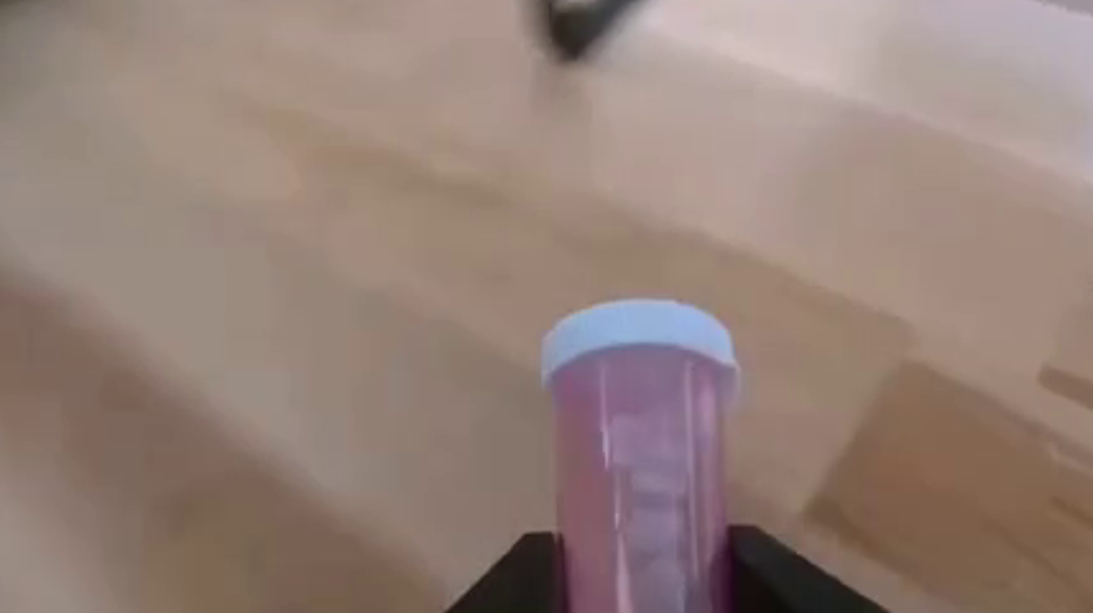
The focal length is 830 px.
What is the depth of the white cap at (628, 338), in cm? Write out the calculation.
Actual size ≈ 2.4 cm
Opposite edges: (543, 343), (729, 333)
Size in pixels = sqrt((729 - 543)^2 + (343 - 333)^2) = 186 px
Depth = focal length * actual size / size in pixels = 830 * 2.4 / 186 = 10.7 cm
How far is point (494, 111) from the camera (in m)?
0.198
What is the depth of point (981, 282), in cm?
15.5
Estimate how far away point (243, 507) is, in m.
0.163
